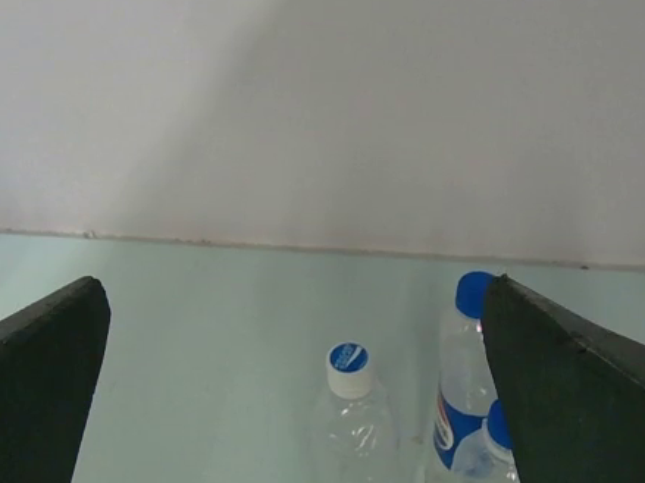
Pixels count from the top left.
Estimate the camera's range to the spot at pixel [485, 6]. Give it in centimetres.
About 63.7 centimetres.
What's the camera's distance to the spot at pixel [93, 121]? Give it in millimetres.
Roughly 795 millimetres from the viewpoint.
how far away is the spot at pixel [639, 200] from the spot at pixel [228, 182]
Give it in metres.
Looks like 0.493 metres.
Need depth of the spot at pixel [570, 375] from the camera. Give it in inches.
The camera is 4.0 inches from the spot at pixel [570, 375].
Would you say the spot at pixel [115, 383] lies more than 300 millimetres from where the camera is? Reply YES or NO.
YES
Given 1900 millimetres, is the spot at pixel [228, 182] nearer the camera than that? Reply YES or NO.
YES
